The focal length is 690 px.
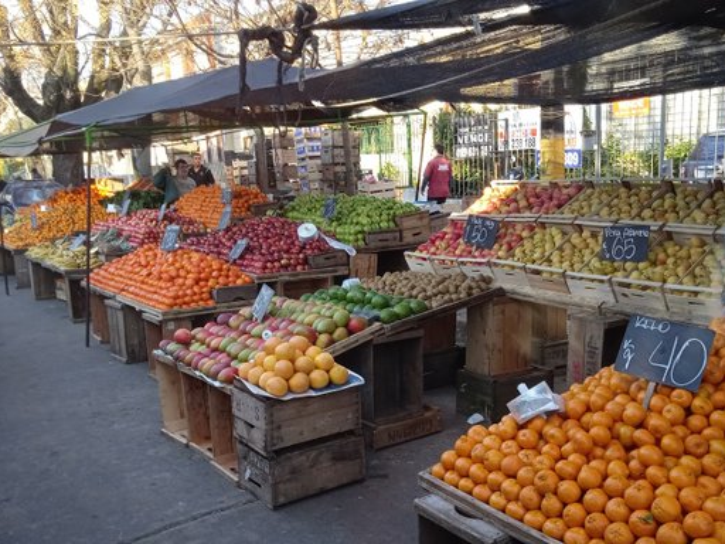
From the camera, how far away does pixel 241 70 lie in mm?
4302

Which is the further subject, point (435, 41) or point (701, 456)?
point (435, 41)

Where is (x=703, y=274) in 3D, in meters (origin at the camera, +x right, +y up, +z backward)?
(2.17, -0.01, -4.32)

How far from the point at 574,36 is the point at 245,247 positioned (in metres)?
4.65

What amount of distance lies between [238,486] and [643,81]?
5667 millimetres

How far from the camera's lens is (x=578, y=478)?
8.86ft

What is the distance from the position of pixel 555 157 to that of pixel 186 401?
9561 mm

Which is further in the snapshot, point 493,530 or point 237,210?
point 237,210

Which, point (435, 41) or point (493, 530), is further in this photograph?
point (435, 41)

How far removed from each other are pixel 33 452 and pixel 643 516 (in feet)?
14.5

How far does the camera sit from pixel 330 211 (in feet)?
30.8

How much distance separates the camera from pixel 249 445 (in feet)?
13.7

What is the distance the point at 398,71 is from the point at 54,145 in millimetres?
11937

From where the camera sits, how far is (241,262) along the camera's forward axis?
25.6 ft

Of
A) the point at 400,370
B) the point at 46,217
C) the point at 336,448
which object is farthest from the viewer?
the point at 46,217

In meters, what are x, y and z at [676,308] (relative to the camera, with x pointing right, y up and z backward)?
(1.99, -0.23, -4.32)

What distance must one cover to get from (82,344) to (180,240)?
6.77 feet

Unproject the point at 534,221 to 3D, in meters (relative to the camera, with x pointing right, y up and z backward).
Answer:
(1.49, 0.43, -5.90)

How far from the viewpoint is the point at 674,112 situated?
45.2ft

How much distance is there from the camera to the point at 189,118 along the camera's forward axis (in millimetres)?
10083

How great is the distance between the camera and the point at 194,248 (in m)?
8.94

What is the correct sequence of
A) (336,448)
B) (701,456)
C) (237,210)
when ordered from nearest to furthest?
(701,456)
(336,448)
(237,210)

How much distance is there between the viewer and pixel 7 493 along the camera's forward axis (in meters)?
4.51
